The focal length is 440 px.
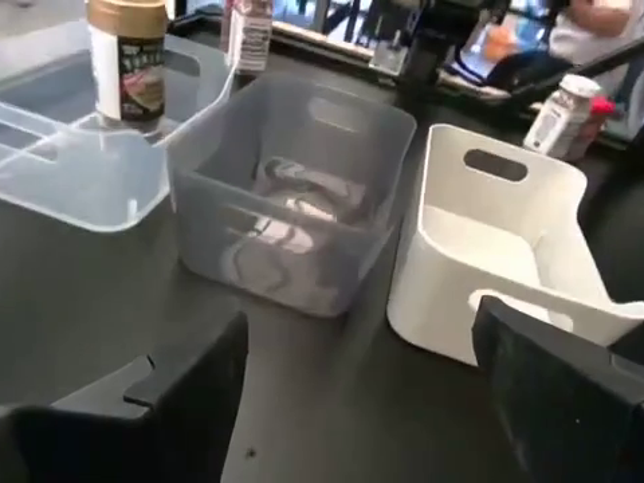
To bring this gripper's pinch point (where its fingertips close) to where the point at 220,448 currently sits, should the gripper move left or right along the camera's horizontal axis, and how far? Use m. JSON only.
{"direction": "left", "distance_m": 0.029}

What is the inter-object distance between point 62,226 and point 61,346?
0.357 ft

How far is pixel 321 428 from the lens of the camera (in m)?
0.243

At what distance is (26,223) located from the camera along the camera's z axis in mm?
309

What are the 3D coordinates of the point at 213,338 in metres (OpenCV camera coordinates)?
(-0.020, 0.018, 0.080)

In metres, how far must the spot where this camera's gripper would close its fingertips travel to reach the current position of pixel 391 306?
0.202

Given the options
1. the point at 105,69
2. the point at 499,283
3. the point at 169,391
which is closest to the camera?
the point at 169,391

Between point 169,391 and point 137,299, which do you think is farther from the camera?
point 137,299

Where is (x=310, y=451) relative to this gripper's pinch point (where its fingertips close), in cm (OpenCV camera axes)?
(-1.5, 9.3, 12.3)

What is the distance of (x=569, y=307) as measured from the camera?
9.60 inches

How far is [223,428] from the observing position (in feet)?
0.277

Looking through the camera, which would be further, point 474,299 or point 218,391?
point 474,299

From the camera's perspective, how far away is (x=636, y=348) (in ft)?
1.180

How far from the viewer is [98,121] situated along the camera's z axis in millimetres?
416

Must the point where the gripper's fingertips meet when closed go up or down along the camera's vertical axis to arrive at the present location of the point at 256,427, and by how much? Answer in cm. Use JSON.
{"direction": "down", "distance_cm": 8.1}

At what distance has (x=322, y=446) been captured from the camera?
23.6 cm

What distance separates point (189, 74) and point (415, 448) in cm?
38.0

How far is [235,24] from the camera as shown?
1.880ft

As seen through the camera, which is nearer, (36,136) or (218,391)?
(218,391)

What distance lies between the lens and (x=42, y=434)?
3.7 centimetres

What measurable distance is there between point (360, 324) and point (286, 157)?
0.203 meters

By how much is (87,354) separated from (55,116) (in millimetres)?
263

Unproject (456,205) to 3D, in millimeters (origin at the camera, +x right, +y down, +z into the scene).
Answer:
(135, -35, 437)

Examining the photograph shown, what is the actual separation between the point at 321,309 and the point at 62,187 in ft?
0.645

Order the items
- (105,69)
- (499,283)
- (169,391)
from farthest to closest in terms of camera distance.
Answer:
(105,69) → (499,283) → (169,391)

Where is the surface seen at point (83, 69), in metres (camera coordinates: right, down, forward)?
(-0.229, -0.166, 0.415)

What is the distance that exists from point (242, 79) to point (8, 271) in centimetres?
41.1
